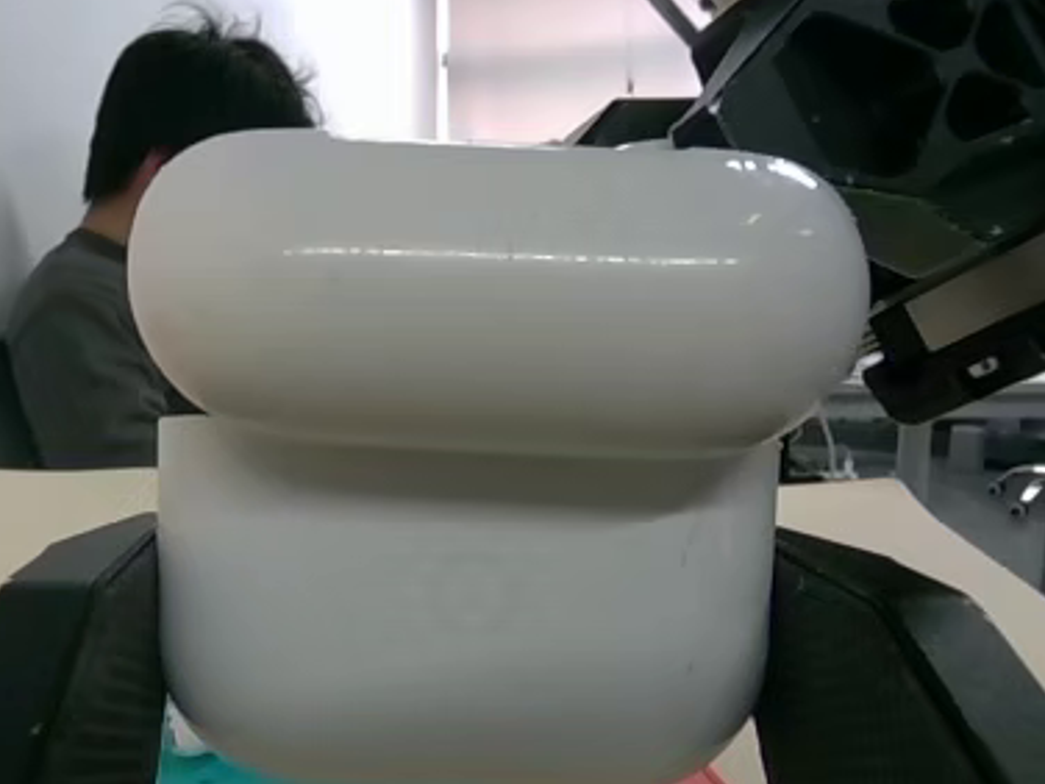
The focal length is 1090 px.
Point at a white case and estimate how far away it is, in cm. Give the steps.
Location: (473, 604)
Edge pixels: (160, 453), (777, 477)
Size in the image = sqrt((777 - 160)**2 + (477 - 453)**2) = 617 px
Actual size ~ 4.9 cm
Distance = focal length * actual size / size in the image = 1090 * 4.9 / 617 = 8.7 cm
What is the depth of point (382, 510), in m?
0.08
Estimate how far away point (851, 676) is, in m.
0.08
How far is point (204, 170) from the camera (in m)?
0.08
